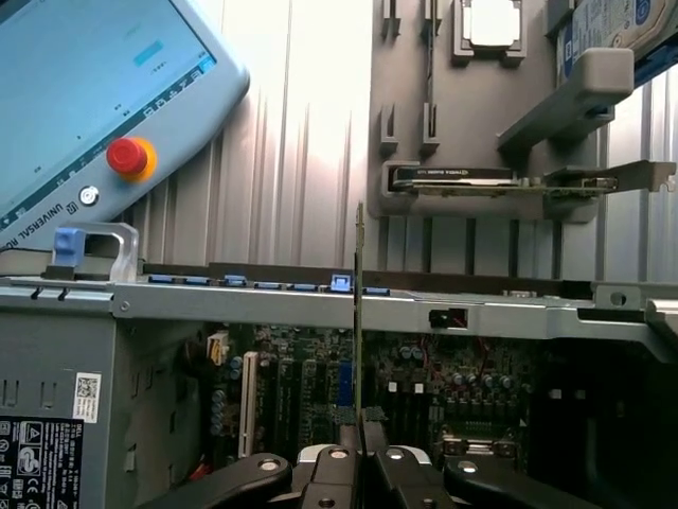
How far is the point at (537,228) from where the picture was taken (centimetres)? 38.3 centimetres
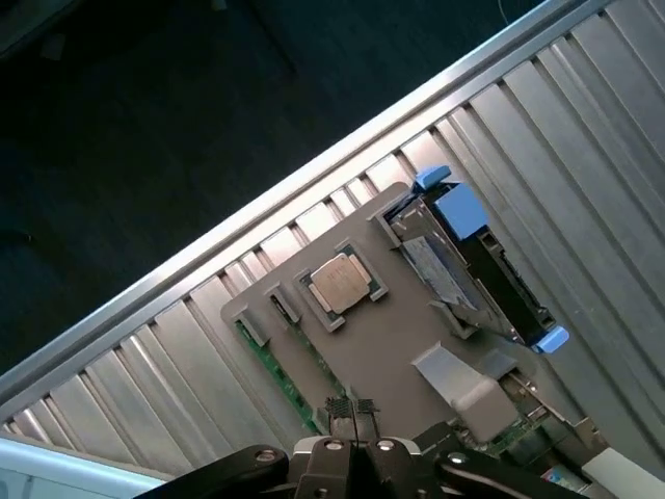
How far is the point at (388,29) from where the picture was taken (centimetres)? 125.1 centimetres
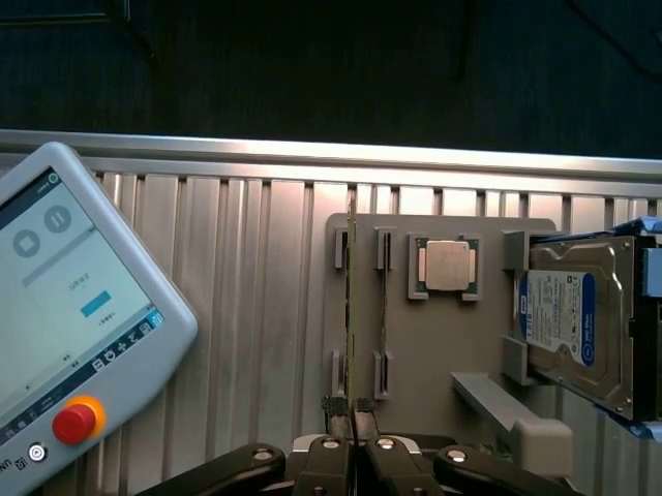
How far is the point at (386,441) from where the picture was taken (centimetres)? 11.2 centimetres
